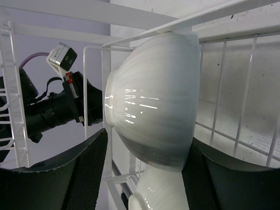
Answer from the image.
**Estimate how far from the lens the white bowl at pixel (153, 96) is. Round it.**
11 cm.

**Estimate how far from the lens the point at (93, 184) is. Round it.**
11 cm.

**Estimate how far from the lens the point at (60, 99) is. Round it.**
31 cm.

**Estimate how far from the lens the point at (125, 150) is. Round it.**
55 cm.

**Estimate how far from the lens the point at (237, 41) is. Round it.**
18 cm.

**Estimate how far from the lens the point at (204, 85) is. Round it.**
23 cm.

